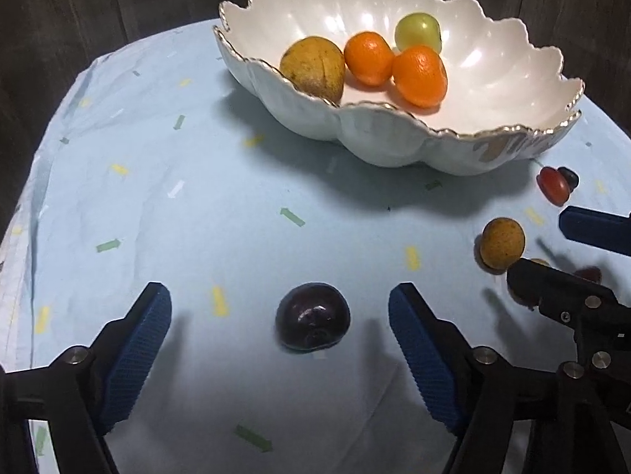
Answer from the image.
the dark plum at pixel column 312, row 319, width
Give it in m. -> Looks like 0.029 meters.
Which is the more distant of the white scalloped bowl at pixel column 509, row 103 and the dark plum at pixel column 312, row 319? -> The white scalloped bowl is further away.
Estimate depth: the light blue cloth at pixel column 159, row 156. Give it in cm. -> Approximately 21.5 centimeters.
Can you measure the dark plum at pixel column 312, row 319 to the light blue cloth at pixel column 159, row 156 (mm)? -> The distance is about 151 millimeters.
